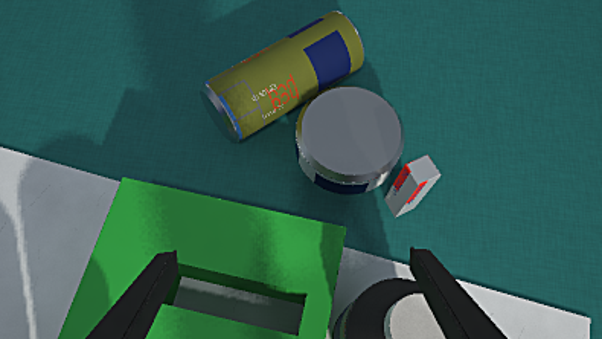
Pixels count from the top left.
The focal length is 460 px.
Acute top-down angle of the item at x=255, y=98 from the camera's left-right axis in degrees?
36 deg
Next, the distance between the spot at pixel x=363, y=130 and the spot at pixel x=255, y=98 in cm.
8.6 centimeters
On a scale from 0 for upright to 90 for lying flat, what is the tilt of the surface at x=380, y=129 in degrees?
90 deg
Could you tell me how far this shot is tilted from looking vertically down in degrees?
24 deg
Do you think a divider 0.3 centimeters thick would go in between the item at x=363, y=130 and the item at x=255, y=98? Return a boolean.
True
